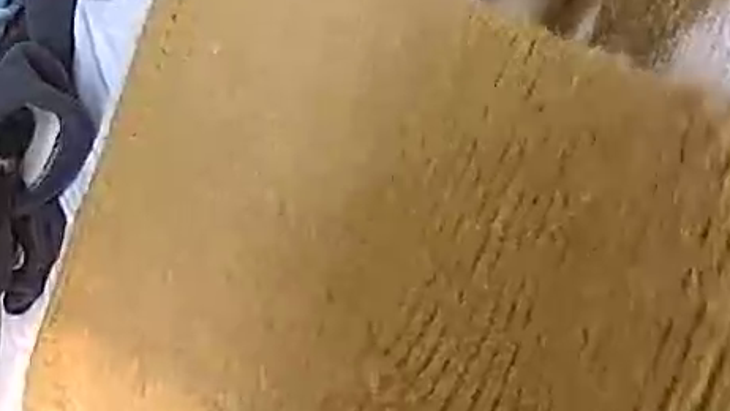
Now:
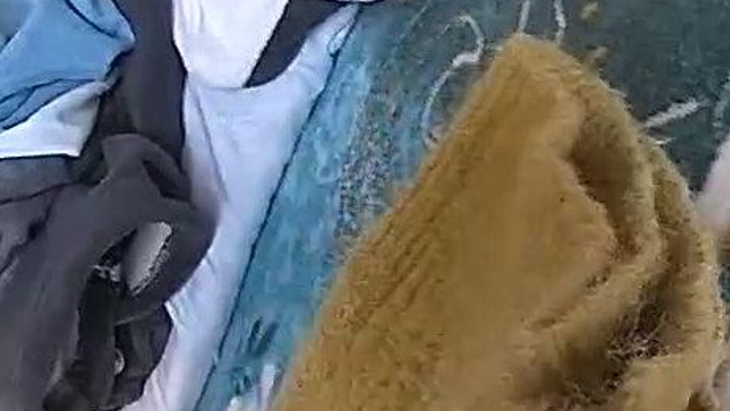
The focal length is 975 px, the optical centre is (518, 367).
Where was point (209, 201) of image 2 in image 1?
[93, 99]
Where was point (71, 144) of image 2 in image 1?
out of view
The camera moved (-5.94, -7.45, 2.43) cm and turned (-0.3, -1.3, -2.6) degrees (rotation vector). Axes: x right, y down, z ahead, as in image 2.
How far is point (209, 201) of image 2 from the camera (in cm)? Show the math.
Same point in image 1: (93, 99)
Lens distortion: too large to triangulate
Estimated depth: about 44.4 cm
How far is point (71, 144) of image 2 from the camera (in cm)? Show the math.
Same point in image 1: out of view, so can't triangulate
Estimated depth: about 42.4 cm
